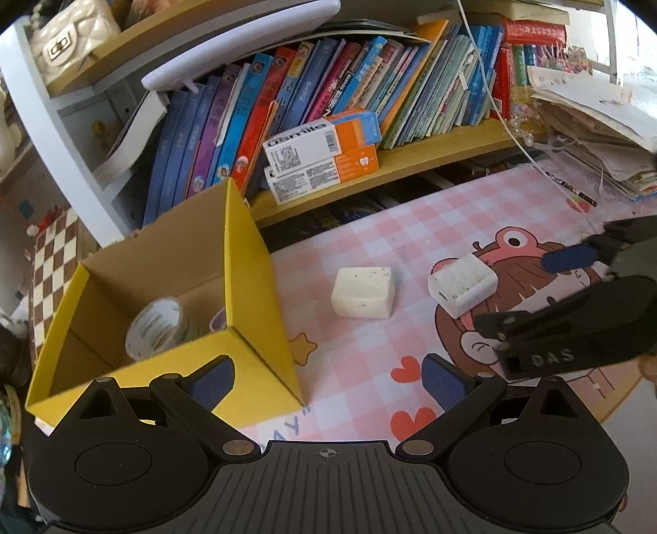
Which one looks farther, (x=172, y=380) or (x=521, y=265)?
(x=521, y=265)

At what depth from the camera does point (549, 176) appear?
1.167ft

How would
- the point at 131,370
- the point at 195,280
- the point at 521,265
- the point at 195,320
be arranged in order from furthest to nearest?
1. the point at 195,280
2. the point at 195,320
3. the point at 521,265
4. the point at 131,370

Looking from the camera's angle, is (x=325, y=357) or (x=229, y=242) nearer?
(x=229, y=242)

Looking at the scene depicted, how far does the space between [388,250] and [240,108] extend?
10.25 inches

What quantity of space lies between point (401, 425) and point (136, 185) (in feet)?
1.514

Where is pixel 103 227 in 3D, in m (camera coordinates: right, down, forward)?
(-0.272, -0.068, 0.292)

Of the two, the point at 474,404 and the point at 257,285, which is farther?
the point at 257,285

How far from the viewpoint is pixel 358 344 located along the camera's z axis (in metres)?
0.265

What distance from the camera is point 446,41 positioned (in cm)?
32.4

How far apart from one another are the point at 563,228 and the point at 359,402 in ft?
1.011

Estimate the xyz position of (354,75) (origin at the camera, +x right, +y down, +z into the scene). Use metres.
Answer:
(0.033, -0.274, 0.337)

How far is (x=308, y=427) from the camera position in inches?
8.74

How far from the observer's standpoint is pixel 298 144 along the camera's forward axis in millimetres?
336

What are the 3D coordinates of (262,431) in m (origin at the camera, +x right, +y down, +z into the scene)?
(-0.055, 0.121, 0.228)

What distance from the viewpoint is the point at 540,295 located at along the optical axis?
24.1 cm

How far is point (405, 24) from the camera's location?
0.381m

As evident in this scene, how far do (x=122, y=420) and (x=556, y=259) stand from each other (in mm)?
256

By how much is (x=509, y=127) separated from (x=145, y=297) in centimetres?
61.7

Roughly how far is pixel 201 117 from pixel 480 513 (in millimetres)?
435

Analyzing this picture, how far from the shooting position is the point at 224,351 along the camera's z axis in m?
0.163

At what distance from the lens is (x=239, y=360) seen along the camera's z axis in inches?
6.70

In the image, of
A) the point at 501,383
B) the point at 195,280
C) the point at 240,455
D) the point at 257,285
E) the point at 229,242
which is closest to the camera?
the point at 240,455
